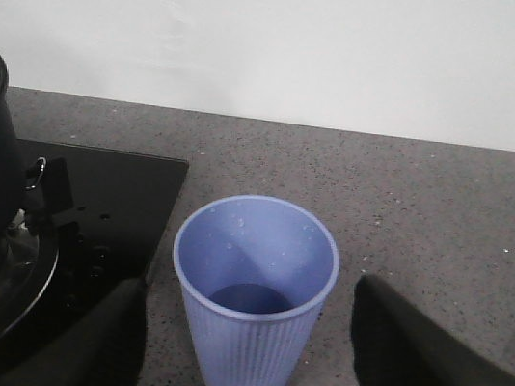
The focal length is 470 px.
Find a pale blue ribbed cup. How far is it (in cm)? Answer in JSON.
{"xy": [262, 248], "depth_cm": 28.2}
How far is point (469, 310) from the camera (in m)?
0.35
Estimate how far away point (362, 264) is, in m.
0.37
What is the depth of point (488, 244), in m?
0.40
